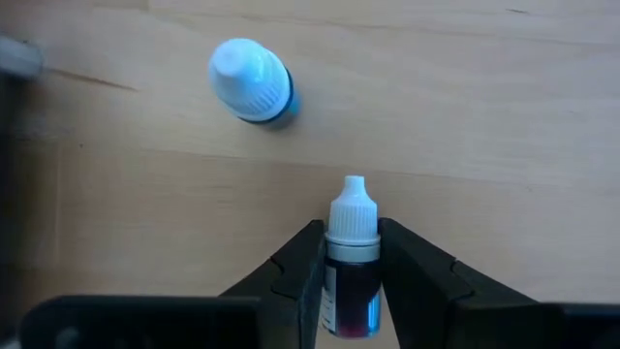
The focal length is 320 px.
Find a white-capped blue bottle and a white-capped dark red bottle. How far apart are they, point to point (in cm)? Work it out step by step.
White-capped blue bottle: at (250, 79), depth ≈ 6.3 cm
White-capped dark red bottle: at (351, 207), depth ≈ 9.3 cm
Gap in the image plane ≈ 3.7 cm
Depth gap = 9.3 - 6.3 = 3.0 cm
Total distance = √(gap in the image plane² + depth gap²) = √(3.7² + 3.0²) = 4.8 cm
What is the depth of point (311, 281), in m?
0.07
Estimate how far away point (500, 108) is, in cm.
9.8
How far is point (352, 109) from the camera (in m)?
0.10
